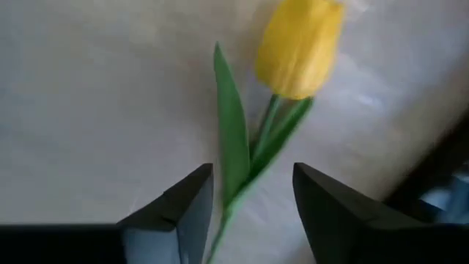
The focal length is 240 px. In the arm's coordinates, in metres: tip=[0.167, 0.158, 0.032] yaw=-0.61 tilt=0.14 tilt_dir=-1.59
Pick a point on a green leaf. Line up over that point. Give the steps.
Green leaf: pixel (231, 122)
Spot straight below the gripper: (244, 129)
Gap right in the picture ≈ -0.008 m
Gap up in the picture ≈ 0.005 m
Picture right, in the arm's axes = (cos(yaw), sin(yaw)) = (cos(-0.61), sin(-0.61)) = (0.820, -0.573)
Picture up, in the arm's axes = (-sin(yaw), cos(yaw)) = (0.573, 0.820)
Move = gap right × picture right + gap up × picture up = -0.008 × (0.820, -0.573) + 0.005 × (0.573, 0.820) = (-0.004, 0.009) m
New position = tip + move = (0.167, 0.158) + (-0.004, 0.009) = (0.163, 0.167) m
Distance to move = √((-0.004)² + 0.009²) = 0.010 m
Lined up before the move (within 0.02 m)? 0.010 < 0.02, so yes
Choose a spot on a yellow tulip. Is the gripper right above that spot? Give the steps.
Yellow tulip: pixel (297, 50)
Spot straight below the gripper: (244, 129)
Gap right in the picture ≈ 0.018 m
Gap up in the picture ≈ 0.051 m
Picture right, in the arm's axes = (cos(yaw), sin(yaw)) = (cos(-0.61), sin(-0.61)) = (0.820, -0.573)
Picture up, in the arm's axes = (-sin(yaw), cos(yaw)) = (0.573, 0.820)
Move = gap right × picture right + gap up × picture up = 0.018 × (0.820, -0.573) + 0.051 × (0.573, 0.820) = (0.044, 0.032) m
New position = tip + move = (0.167, 0.158) + (0.044, 0.032) = (0.211, 0.190) m
Distance to move = √(0.044² + 0.032²) = 0.054 m
Lined up (within 0.02 m)? 0.054 ≥ 0.02, so no
